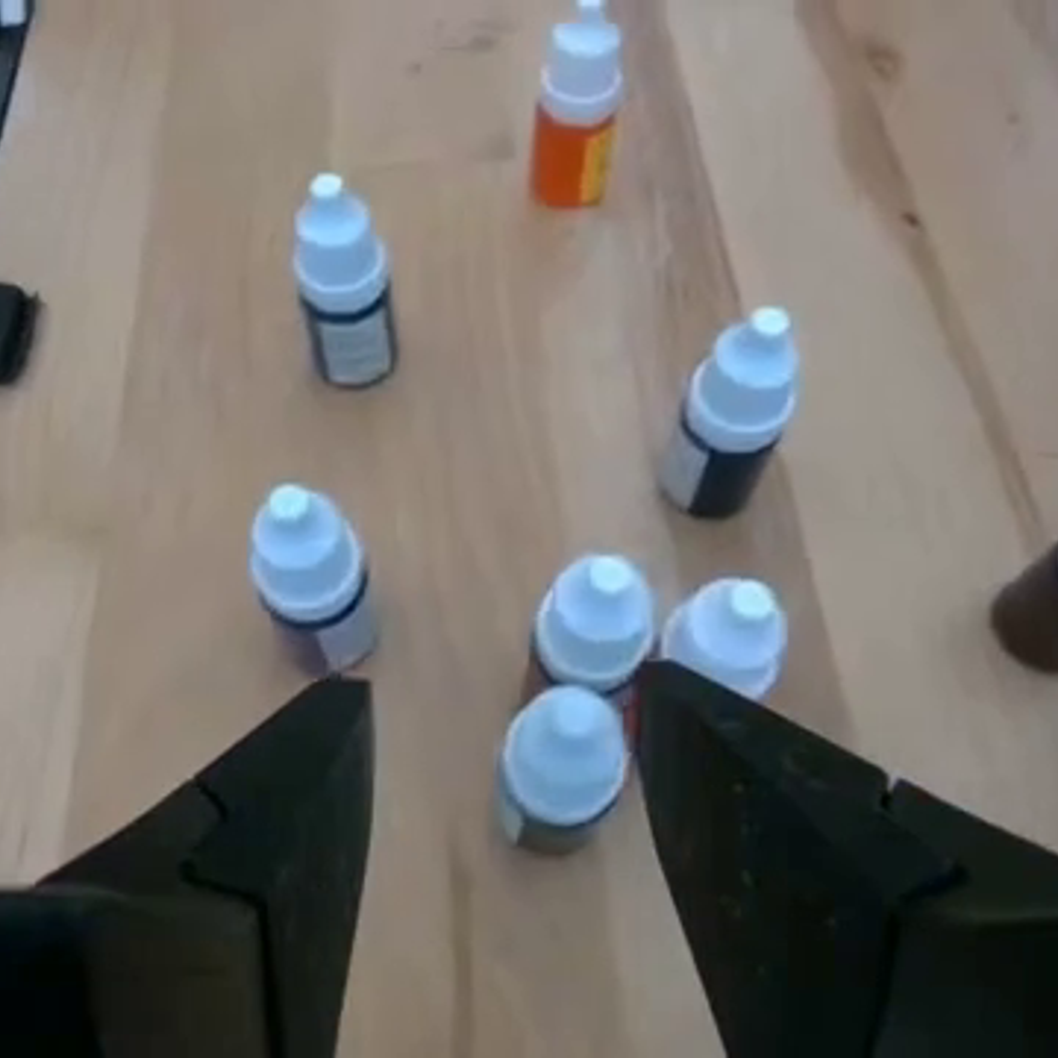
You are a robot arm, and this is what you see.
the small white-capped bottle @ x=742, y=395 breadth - 1.7 cm
